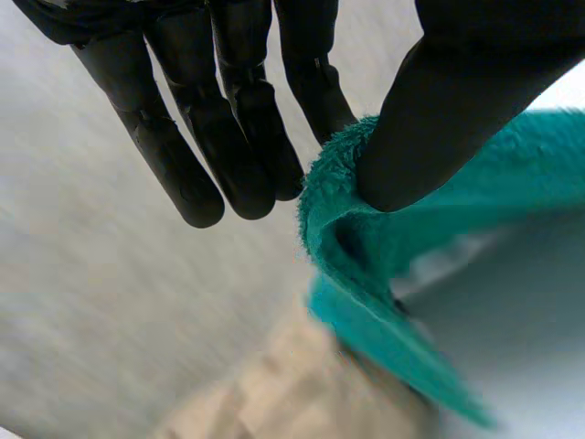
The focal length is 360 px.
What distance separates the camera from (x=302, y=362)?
0.317m

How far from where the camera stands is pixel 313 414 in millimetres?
299

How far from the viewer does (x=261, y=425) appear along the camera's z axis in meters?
0.310

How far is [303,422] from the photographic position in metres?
0.299

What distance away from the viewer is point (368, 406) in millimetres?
294

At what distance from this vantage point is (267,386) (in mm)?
326

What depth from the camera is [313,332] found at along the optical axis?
331 mm
